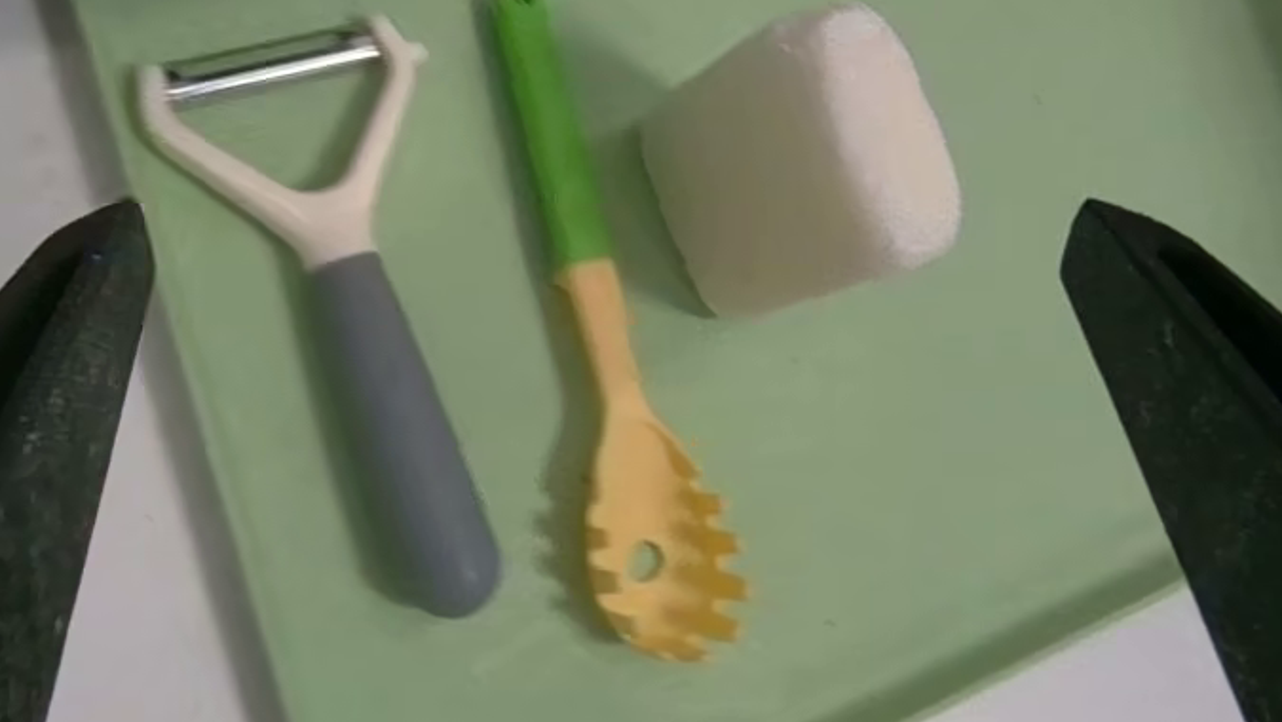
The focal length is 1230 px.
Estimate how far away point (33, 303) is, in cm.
10.2
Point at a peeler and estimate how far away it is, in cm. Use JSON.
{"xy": [411, 462], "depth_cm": 27.4}
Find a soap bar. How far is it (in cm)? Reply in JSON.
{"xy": [800, 168], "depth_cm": 26.3}
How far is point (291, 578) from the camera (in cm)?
28.1
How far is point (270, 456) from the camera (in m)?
0.284
